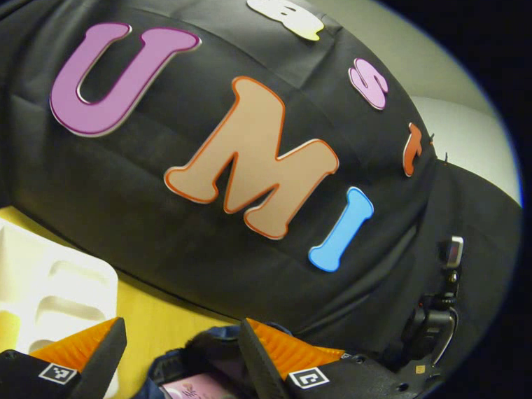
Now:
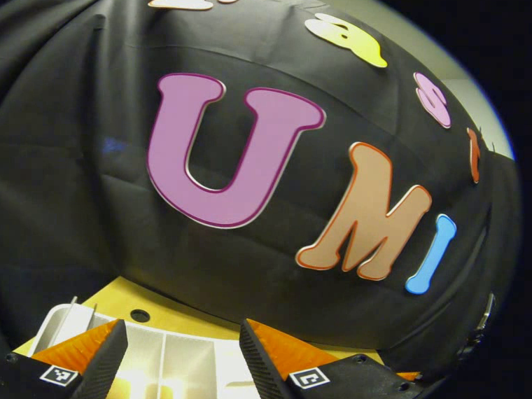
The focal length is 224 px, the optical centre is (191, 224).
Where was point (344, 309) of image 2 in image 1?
[229, 262]
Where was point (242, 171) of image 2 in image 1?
[117, 86]
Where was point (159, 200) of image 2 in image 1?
[50, 116]
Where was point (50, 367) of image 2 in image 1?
on the gripper
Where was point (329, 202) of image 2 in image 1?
[205, 129]
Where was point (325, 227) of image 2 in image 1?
[197, 150]
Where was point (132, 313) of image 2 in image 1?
hidden
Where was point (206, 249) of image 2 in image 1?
[77, 166]
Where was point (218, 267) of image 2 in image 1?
[86, 187]
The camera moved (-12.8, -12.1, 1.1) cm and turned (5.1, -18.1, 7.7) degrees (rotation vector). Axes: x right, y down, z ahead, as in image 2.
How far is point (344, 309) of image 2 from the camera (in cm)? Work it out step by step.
Match in image 1: (229, 262)
Lens distortion: too large to triangulate
Depth ≈ 41.8 cm
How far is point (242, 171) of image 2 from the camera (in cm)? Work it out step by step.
Match in image 1: (117, 86)
Lens distortion: too large to triangulate
Depth ≈ 34.2 cm
